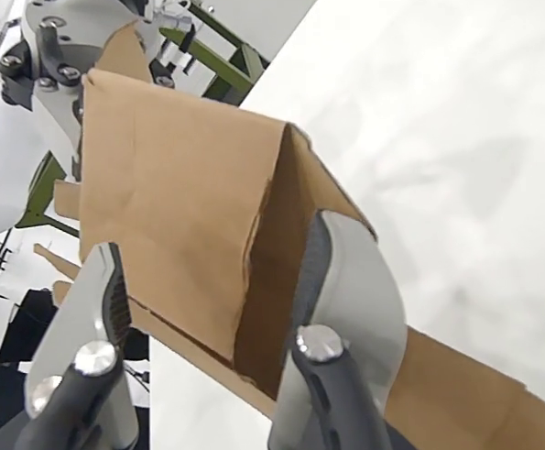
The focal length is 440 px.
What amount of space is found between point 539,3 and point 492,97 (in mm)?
73

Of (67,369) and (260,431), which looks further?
(260,431)

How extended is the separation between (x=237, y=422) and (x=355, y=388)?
0.346 metres

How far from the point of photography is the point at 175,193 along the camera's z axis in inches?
5.66

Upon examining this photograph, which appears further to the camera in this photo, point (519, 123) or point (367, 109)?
point (367, 109)

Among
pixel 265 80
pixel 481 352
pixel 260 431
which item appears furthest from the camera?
pixel 265 80

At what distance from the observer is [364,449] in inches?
2.68

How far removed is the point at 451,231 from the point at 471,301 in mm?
51

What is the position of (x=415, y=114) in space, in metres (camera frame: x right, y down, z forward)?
(0.114, -0.091, 0.365)

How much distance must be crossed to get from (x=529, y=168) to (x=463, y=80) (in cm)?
10.3

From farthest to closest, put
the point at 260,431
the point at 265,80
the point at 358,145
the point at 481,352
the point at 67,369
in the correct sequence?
the point at 265,80 > the point at 358,145 > the point at 260,431 > the point at 481,352 > the point at 67,369

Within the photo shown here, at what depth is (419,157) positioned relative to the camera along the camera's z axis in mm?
343

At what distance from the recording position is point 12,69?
20.0cm

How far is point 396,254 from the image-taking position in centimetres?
32.4

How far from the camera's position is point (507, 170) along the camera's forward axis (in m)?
0.281

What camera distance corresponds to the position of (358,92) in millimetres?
438

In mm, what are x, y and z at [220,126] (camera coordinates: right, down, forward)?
(-16, -30, 131)

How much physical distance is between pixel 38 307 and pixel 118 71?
34.39 inches

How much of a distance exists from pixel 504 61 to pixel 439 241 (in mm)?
135

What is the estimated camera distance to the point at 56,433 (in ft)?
0.220

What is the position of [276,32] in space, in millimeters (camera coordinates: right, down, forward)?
(7, -606, 1376)

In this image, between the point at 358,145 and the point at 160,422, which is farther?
the point at 160,422

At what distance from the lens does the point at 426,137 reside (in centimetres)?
34.6
